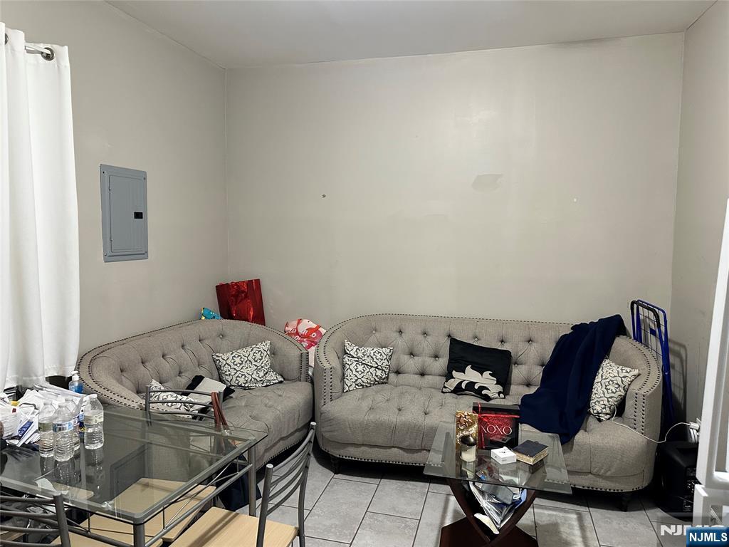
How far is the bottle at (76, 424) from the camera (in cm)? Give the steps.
Opposite edges: (75, 398), (75, 452)
Physical size ≈ 20.8 cm
Size in pixels = 452 - 398 = 54 px
Focal length ≈ 510 px
Depth = focal length · physical size / size in pixels = 510 · 20.8 / 54 = 196.4 cm
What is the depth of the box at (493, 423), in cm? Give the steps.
Opposite edges: (472, 411), (519, 411)
Physical size ≈ 23.5 cm
Size in pixels = 519 - 472 = 47 px
Depth = focal length · physical size / size in pixels = 510 · 23.5 / 47 = 255.0 cm
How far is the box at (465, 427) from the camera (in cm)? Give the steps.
Opposite edges: (459, 410), (459, 445)
Physical size ≈ 16.6 cm
Size in pixels = 445 - 410 = 35 px
Depth = focal length · physical size / size in pixels = 510 · 16.6 / 35 = 241.9 cm
